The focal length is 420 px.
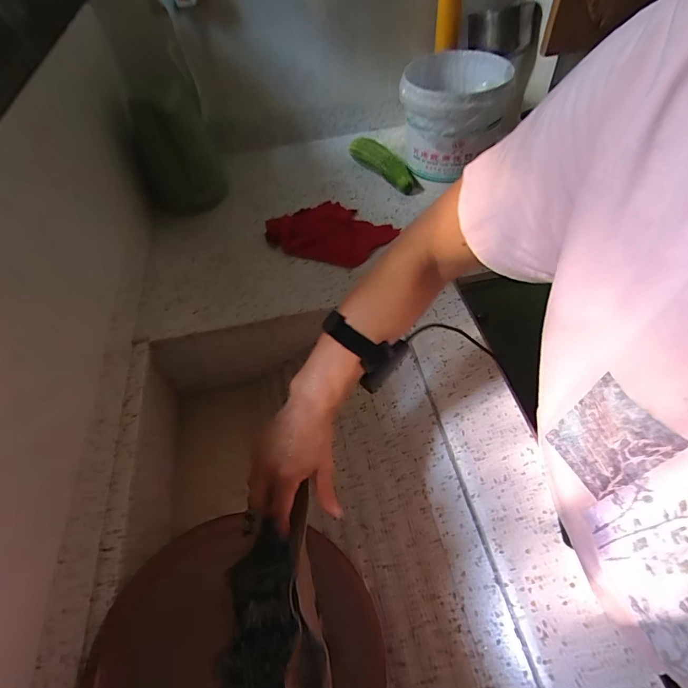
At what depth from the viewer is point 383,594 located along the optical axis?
1.766 feet

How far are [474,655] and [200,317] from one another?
61.2cm

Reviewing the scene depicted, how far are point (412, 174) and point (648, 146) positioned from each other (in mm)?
755

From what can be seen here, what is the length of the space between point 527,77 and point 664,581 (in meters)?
1.015

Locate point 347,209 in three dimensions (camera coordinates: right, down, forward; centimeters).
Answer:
(0.7, -28.6, 88.5)

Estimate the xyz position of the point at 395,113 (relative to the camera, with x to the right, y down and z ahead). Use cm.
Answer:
(13.1, -58.9, 106.3)

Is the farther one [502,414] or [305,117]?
[305,117]

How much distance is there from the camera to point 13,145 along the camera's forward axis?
65.8 centimetres

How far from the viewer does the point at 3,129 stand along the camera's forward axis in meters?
0.628

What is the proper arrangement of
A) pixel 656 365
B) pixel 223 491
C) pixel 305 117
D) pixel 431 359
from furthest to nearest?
pixel 305 117 → pixel 223 491 → pixel 431 359 → pixel 656 365

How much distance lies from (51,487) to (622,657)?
604mm

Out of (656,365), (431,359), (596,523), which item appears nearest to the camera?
(656,365)

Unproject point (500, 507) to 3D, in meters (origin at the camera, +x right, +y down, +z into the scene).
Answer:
(0.189, 0.197, 0.502)

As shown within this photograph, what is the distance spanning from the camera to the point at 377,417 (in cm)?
65.3

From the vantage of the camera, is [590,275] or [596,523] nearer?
[590,275]

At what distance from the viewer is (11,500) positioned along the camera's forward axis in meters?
0.406

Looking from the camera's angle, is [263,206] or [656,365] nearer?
[656,365]

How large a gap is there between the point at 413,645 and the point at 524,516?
0.202 meters

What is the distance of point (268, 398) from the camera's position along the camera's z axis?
2.783ft

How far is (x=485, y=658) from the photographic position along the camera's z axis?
1.474 ft

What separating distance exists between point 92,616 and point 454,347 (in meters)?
0.569

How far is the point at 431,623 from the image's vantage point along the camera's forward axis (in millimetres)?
492

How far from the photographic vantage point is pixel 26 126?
0.626 metres
